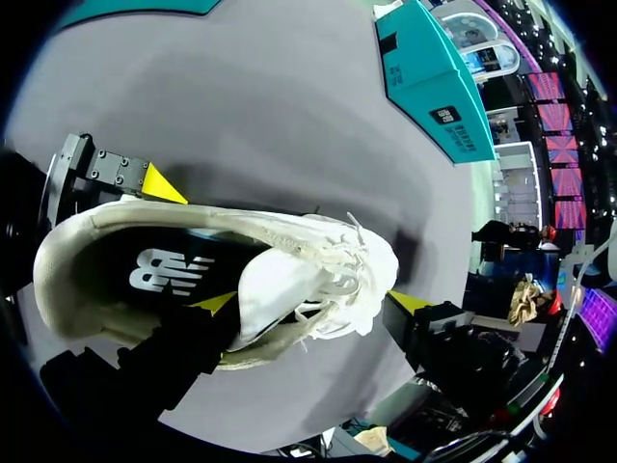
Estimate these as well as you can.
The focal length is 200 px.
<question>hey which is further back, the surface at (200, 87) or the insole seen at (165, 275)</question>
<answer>Farther: the surface at (200, 87)</answer>
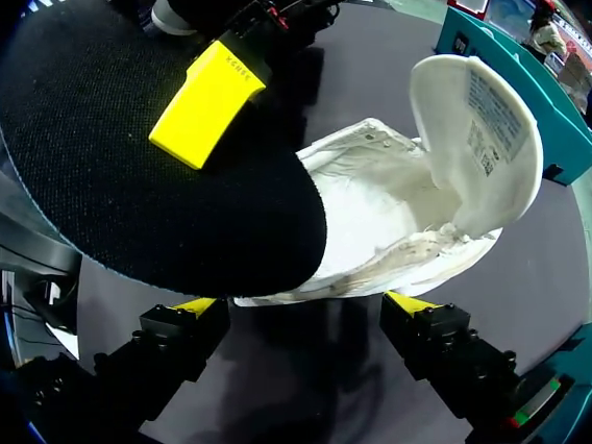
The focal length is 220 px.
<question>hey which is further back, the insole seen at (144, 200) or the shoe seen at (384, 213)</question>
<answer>Farther: the shoe</answer>
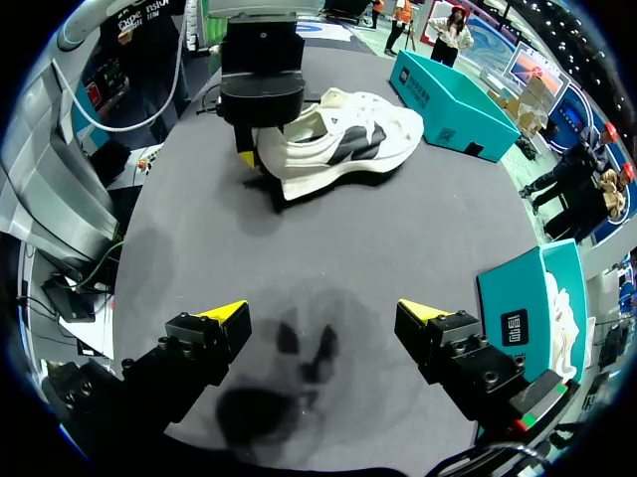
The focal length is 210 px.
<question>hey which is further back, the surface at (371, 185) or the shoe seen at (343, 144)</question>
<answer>Farther: the surface at (371, 185)</answer>
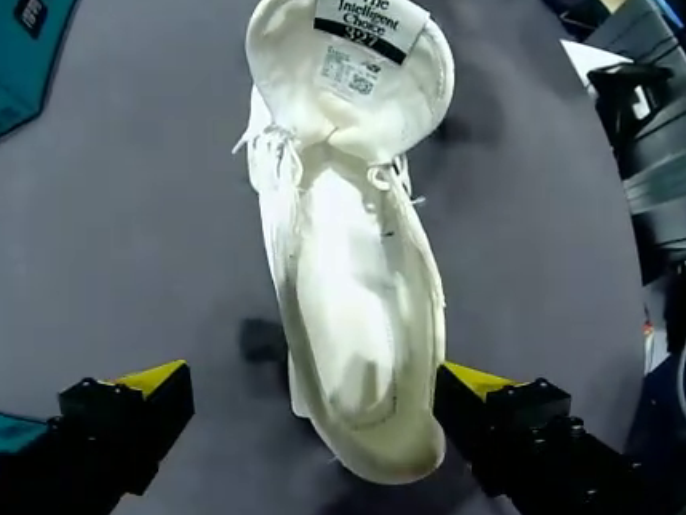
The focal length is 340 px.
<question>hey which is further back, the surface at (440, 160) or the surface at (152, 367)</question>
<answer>Farther: the surface at (440, 160)</answer>
